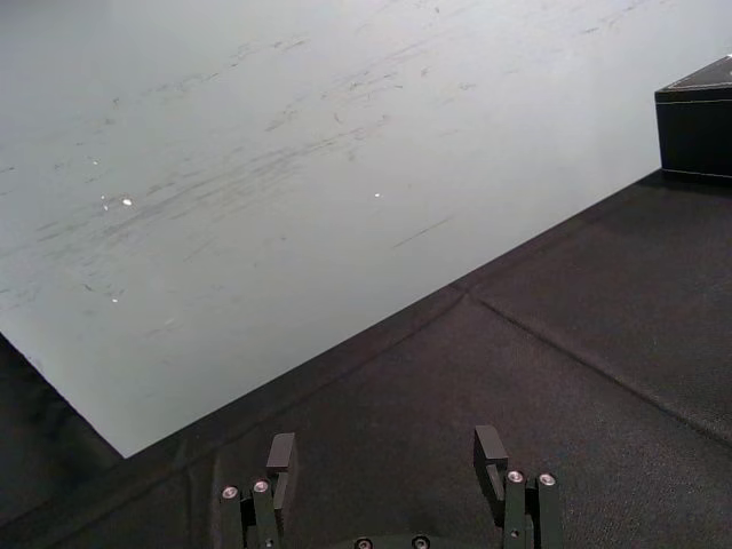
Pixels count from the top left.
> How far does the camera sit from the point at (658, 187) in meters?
Roughly 0.567 m
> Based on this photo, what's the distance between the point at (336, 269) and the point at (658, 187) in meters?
Roughly 0.438 m
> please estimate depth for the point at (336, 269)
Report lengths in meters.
Roughly 0.674 m
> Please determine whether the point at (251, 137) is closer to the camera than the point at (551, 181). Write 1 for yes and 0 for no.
1
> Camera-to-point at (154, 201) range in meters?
Roughly 0.602 m
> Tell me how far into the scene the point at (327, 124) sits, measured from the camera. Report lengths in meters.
Roughly 0.619 m
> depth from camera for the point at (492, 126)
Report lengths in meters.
Roughly 0.669 m
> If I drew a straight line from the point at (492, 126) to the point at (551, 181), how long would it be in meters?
Roughly 0.143 m
